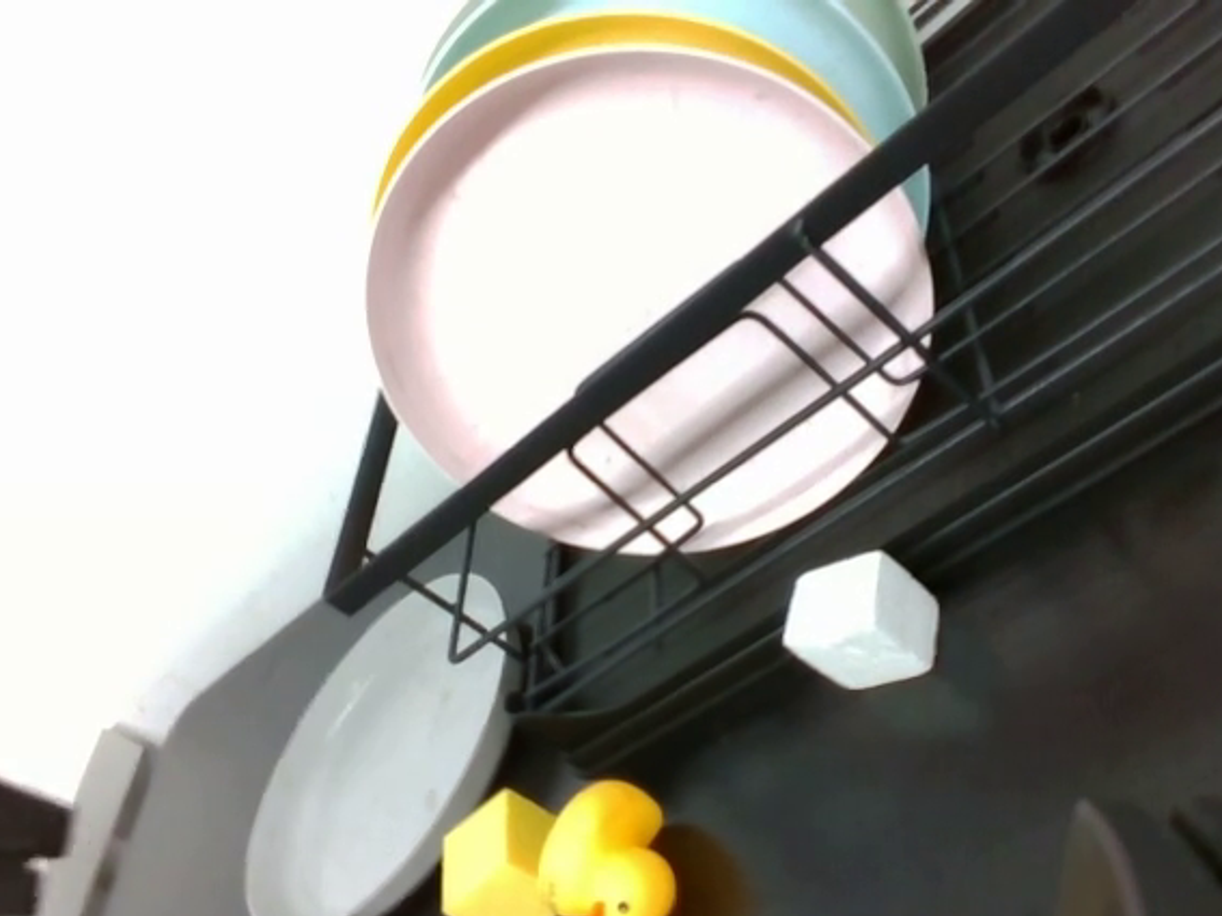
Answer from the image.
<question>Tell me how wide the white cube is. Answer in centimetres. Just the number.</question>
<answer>5.2</answer>
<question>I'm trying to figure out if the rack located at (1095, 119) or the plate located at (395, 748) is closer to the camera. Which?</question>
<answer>rack</answer>
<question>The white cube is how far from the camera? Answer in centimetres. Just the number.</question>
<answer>40.7</answer>
